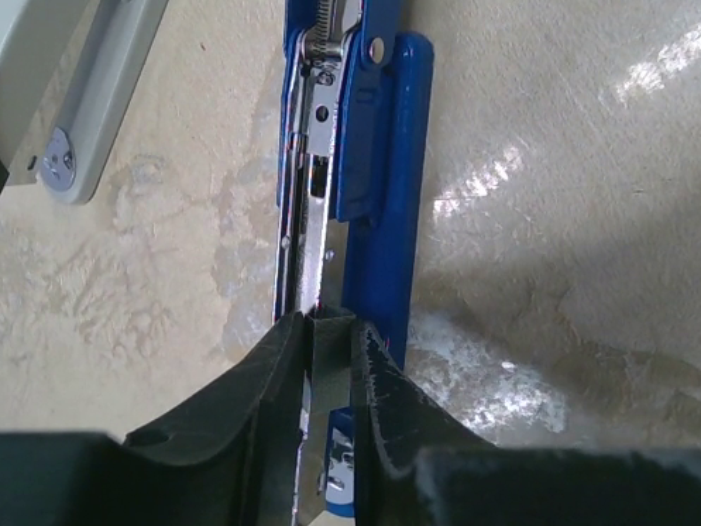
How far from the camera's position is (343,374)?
0.483 feet

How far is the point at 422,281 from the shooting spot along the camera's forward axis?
158 millimetres

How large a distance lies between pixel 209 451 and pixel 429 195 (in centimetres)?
10.3

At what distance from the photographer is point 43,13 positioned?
6.73 inches

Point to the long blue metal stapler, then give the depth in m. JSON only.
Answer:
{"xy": [385, 178], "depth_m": 0.143}

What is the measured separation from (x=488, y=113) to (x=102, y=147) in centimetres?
16.2

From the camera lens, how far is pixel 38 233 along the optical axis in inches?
10.90

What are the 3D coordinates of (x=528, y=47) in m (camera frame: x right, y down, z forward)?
(0.043, -0.052, 0.128)

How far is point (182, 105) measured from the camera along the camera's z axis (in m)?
0.199

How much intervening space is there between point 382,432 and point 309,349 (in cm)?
6.5

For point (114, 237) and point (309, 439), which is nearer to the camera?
point (309, 439)

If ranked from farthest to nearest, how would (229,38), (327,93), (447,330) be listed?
(229,38) > (447,330) > (327,93)

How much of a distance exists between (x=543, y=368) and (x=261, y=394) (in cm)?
8.3

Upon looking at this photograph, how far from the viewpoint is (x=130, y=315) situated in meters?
0.245

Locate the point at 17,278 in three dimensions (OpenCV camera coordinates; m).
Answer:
(-0.181, 0.008, 0.299)

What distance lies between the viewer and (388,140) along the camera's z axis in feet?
0.458

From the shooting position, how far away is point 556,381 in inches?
5.60
